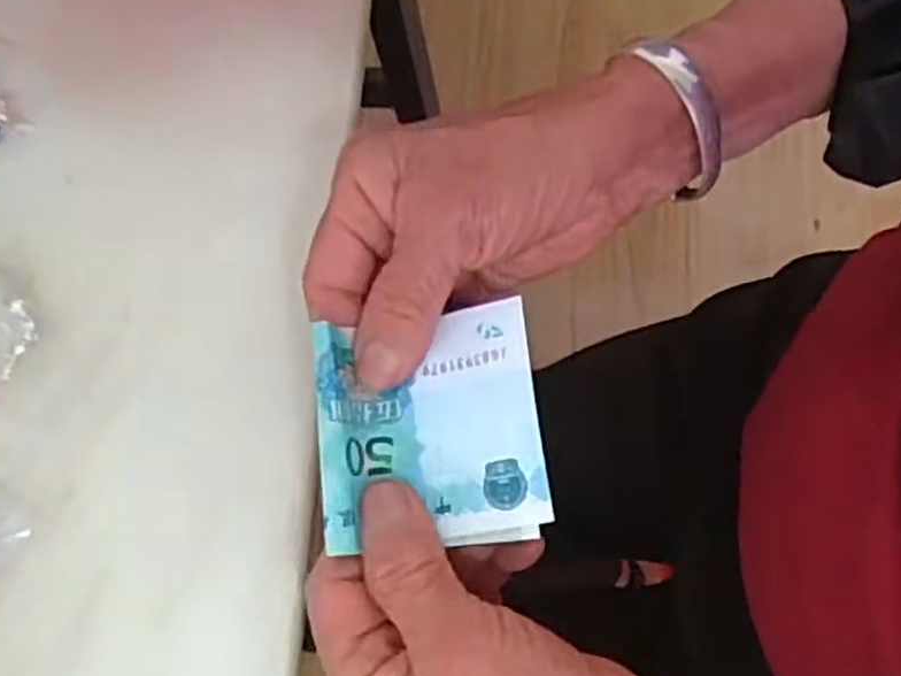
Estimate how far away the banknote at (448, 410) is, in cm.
26.6
